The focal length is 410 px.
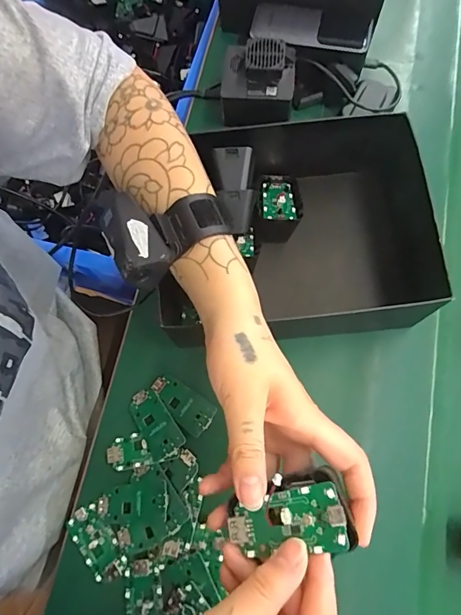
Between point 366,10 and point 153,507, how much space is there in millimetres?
535

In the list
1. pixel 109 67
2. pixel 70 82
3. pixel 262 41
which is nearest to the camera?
pixel 70 82

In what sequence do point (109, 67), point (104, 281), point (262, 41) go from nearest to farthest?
point (109, 67)
point (262, 41)
point (104, 281)

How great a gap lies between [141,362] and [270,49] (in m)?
0.352

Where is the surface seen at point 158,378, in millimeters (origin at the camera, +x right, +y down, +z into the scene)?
(-69, 68, 390)

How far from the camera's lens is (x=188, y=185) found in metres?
0.293

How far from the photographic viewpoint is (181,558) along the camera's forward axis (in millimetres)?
338

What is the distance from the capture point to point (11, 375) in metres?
0.278

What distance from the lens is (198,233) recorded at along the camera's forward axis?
0.925 feet

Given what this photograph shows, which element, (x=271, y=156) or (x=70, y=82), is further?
(x=271, y=156)

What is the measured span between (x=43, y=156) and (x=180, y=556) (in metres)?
0.335

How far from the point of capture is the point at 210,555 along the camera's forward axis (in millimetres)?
339

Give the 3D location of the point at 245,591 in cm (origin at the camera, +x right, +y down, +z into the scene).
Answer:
(0.7, 13.4, 19.3)

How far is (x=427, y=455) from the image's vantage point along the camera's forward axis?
14.96 inches

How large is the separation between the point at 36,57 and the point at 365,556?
1.523ft

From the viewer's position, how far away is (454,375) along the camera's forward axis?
1.294ft

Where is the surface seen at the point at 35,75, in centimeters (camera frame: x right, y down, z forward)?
(-12.1, -14.4, 25.5)

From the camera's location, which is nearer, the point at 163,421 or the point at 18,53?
the point at 18,53

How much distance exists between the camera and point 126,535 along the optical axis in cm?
34.6

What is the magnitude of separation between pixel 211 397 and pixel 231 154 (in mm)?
227

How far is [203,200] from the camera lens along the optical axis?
28.9cm

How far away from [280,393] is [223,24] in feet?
1.633

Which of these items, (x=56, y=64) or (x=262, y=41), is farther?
(x=262, y=41)
